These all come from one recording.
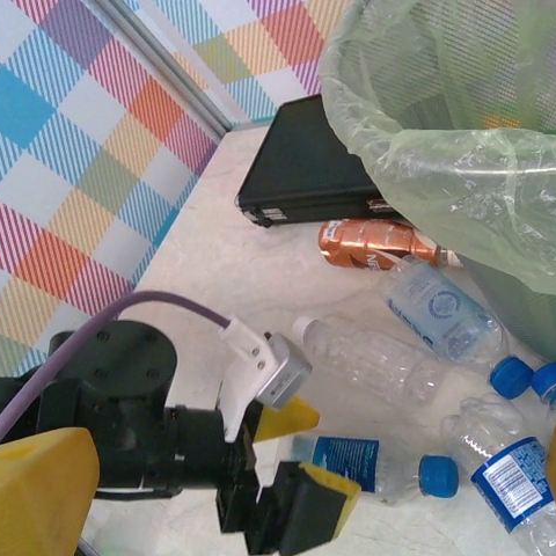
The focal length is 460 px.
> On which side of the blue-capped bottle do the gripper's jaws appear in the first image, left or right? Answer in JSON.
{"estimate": "left"}
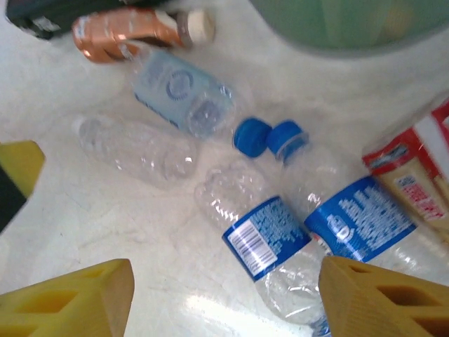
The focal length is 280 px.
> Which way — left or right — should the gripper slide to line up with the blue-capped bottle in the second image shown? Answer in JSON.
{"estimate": "right"}
